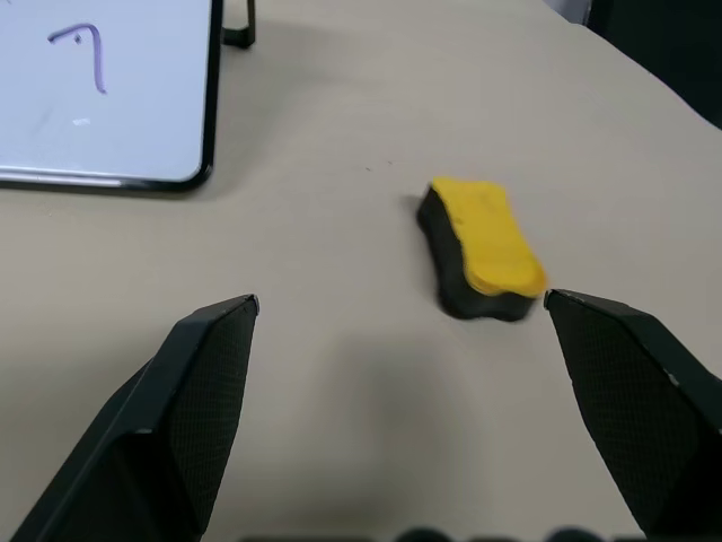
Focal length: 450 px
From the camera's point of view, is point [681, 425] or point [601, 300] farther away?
point [601, 300]
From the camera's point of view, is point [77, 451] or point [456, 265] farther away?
point [456, 265]
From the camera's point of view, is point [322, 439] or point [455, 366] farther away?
point [455, 366]
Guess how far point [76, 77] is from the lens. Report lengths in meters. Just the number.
0.177
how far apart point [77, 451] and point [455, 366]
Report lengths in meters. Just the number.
0.127
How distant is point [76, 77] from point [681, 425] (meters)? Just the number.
0.220
